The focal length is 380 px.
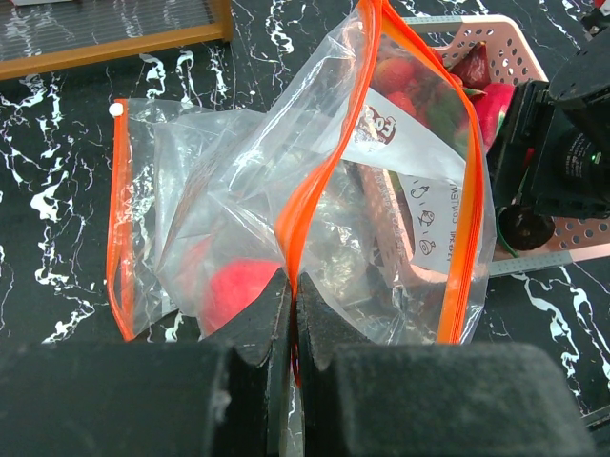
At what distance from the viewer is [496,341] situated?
1.258ft

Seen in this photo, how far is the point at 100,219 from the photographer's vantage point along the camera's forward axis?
376mm

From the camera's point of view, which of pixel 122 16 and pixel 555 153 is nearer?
pixel 555 153

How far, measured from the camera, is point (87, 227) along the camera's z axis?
0.37m

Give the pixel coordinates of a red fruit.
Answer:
[236, 288]

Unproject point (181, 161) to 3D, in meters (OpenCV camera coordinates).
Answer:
(-0.127, -0.076, 0.406)

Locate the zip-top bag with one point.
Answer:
[219,181]

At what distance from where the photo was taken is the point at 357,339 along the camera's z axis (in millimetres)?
81

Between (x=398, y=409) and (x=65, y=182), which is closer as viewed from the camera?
(x=398, y=409)

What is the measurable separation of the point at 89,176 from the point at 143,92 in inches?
4.82

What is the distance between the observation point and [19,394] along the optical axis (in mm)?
31

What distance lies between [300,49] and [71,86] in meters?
0.28

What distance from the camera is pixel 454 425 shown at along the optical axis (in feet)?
0.10

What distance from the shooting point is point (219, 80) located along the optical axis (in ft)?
1.50

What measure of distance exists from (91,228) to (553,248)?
47.2cm

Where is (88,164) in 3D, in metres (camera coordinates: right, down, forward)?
(-0.225, -0.072, 0.398)

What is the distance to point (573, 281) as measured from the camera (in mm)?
398

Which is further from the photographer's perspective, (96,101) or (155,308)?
(96,101)

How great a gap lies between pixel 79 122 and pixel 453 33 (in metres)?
0.48
